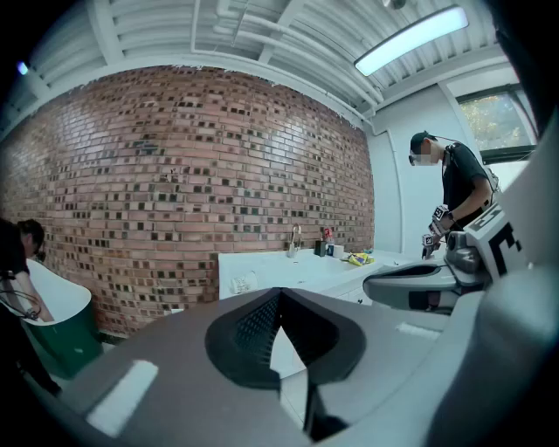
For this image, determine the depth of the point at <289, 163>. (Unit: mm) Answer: 1024
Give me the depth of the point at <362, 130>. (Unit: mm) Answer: 1628
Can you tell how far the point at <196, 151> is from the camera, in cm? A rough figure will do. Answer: 73
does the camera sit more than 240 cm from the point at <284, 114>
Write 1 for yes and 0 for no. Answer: 0
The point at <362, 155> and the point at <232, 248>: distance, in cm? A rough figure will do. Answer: 197
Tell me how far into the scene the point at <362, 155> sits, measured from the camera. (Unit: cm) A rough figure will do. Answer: 154
